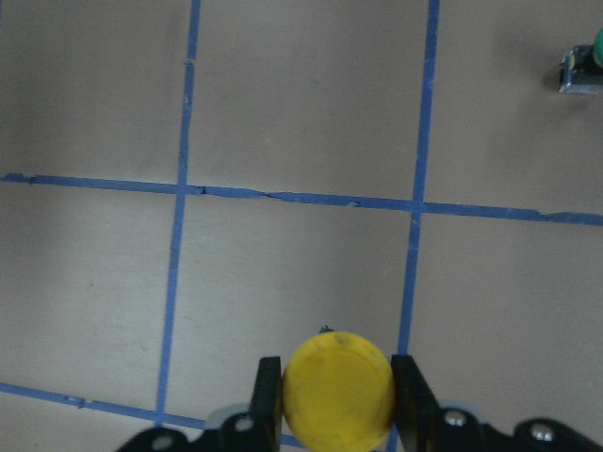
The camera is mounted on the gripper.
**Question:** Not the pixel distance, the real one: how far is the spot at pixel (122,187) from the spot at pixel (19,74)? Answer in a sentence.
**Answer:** My estimate is 18.2 cm.

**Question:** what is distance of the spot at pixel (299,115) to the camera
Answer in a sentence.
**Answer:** It's about 43.2 cm away.

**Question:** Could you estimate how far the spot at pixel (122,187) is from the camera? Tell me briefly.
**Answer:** 46.8 cm or so.

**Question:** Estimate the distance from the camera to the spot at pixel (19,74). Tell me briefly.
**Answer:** About 49.0 cm.

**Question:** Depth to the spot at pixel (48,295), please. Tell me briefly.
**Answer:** 48.5 cm from the camera.

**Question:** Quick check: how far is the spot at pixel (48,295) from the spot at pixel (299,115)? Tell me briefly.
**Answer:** roughly 33.9 cm

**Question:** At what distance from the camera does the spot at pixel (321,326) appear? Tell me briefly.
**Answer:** 43.0 cm, roughly.

